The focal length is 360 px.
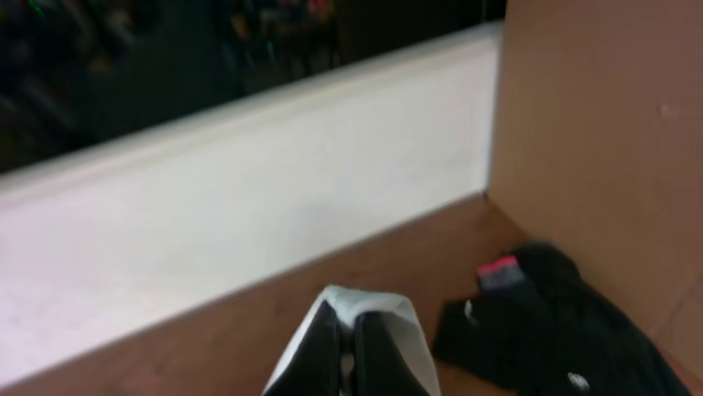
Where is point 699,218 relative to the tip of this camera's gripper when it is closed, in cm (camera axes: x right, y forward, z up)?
(43.8, 34.7, 0.7)

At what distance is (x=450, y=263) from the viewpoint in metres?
0.746

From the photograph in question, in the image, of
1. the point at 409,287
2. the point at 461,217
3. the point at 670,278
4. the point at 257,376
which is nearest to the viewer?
the point at 670,278

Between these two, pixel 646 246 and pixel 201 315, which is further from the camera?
pixel 201 315

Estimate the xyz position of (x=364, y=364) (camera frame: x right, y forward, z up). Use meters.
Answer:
(0.003, 0.062, -0.029)

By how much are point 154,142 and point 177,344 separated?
40.7 centimetres

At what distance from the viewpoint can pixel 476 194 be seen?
0.888m

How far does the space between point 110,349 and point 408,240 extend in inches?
26.02

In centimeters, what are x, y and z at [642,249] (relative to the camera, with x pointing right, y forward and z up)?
(44.0, 52.8, -7.9)

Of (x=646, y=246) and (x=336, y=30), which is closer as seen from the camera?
(x=646, y=246)

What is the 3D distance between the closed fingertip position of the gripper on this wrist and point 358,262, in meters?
0.701

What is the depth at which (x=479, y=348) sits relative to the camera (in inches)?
23.19

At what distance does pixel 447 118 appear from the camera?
724 mm

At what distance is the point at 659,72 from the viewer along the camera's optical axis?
1.397ft

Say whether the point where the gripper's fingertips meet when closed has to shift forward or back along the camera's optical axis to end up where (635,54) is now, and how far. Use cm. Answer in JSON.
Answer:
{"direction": "forward", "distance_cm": 35.0}

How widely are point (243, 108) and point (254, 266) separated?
0.340m

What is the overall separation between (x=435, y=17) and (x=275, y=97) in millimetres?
347

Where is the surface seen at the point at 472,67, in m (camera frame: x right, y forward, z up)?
(0.239, 0.678, 0.245)

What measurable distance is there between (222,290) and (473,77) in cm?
67.7

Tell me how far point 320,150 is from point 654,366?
61.9 cm

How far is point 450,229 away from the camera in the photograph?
815mm

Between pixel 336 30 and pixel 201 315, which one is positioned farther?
pixel 201 315

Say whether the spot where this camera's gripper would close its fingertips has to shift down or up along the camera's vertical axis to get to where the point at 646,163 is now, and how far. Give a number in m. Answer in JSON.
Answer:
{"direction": "up", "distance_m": 0.079}

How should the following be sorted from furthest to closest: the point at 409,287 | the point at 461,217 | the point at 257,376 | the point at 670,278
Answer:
the point at 461,217 → the point at 409,287 → the point at 257,376 → the point at 670,278

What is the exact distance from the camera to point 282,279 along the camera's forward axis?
2.570 ft

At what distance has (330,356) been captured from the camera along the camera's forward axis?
0.067 meters

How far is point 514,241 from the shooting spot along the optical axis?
762mm
